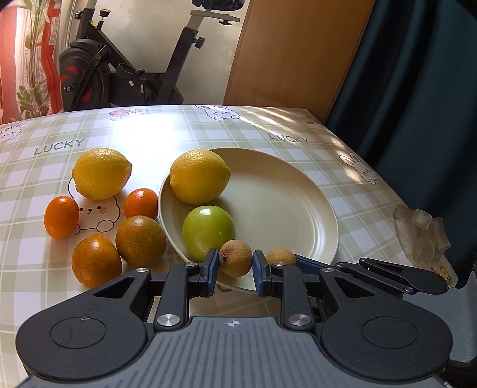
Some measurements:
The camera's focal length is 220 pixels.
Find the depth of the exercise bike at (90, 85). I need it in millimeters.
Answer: 836 mm
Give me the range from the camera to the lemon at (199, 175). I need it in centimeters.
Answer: 20.4 cm
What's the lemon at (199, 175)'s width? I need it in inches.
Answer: 2.3 in
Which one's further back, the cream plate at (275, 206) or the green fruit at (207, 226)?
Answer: the cream plate
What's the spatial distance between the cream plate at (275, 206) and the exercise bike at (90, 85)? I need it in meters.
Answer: 1.127 m
